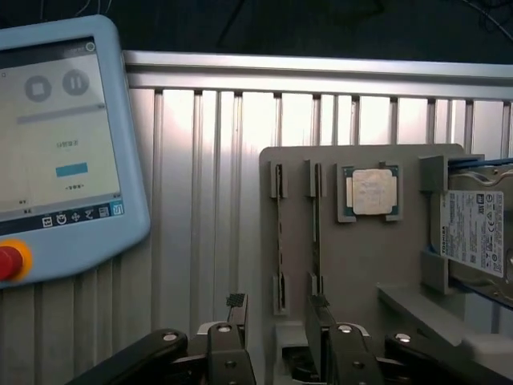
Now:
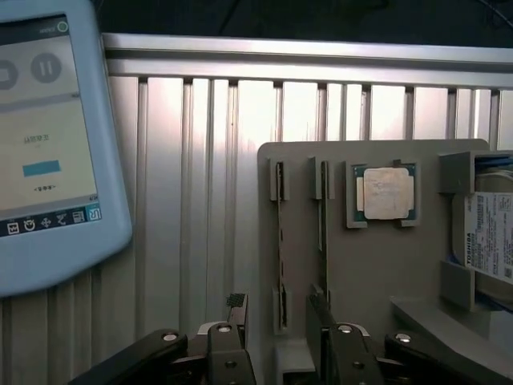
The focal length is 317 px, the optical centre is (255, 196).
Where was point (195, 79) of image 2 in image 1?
[204, 91]
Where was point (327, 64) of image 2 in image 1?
[321, 77]
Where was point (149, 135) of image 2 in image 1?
[164, 141]
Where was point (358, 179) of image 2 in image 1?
[348, 179]
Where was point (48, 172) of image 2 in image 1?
[77, 173]
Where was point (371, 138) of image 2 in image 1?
[360, 143]
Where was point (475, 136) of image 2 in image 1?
[452, 140]
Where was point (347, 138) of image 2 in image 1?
[338, 143]
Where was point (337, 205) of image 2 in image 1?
[330, 202]
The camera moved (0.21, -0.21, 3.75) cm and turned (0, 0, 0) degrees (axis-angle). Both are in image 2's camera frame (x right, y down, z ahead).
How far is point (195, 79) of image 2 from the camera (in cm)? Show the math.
Match in image 1: (204, 91)
Lens distortion: small
Corrected for the turn = (204, 91) rotated by (0, 0, 0) degrees = (204, 91)
Shift in y = 91 - 79 = 12 px
Pixels from centre = 91 - 196 = -105 px
Depth = (focal length × move down - pixels from centre × move ahead) / shift = (317 × (-0.21) - (-105) × 3.75) / 12 = (-66.57 - (-393.75)) / 12 = 327.18 / 12 = 27.3 cm
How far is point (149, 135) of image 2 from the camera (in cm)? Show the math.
Match in image 1: (164, 141)
Lens distortion: small
Corrected for the turn = (164, 141) rotated by (0, 0, 0) degrees = (164, 141)
Shift in x = 164 - 149 = 15 px
Pixels from centre = 164 - 255 = -91 px
Depth = (focal length × move right - pixels from centre × move ahead) / shift = (317 × 0.21 - (-91) × 3.75) / 15 = (66.57 - (-341.25)) / 15 = 407.82 / 15 = 27.2 cm
